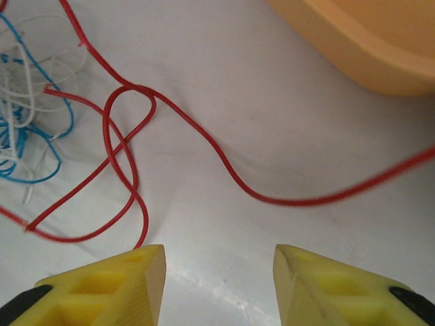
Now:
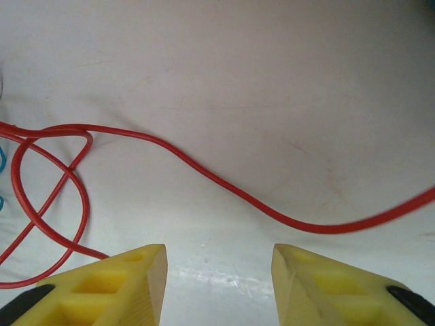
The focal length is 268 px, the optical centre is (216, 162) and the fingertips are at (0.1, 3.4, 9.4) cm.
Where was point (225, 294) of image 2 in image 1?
[230, 313]
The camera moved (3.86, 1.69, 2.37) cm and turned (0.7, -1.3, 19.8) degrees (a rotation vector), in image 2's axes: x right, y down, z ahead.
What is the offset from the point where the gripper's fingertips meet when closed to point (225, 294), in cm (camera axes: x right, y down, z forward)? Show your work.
In image 1: (230, 313)
Lens distortion: small
Corrected for the turn = (230, 313) rotated by (-0.7, 1.3, -19.8) degrees = (288, 303)
Shift in x = 288 - 225 = 63 px
Pixels from centre = 288 - 216 = 72 px
Depth = (focal length * move right - pixels from centre * move ahead) / shift = (268 * 3.86 - 72 * 2.37) / 63 = (1034.48 - 170.64) / 63 = 863.84 / 63 = 13.7 cm
Right of the camera = (x - centre x) * depth / focal length = (225 - 216) * 13.7 / 268 = 0.5 cm
Down from the camera = (y - centre y) * depth / focal length = (294 - 162) * 13.7 / 268 = 6.7 cm
From the fingertips = (right, down, depth) - fingertips = (0.5, 6.7, 13.7) - (0.1, 3.4, 9.4) = (0.4, 3.3, 4.3) cm
Between the fingers? no
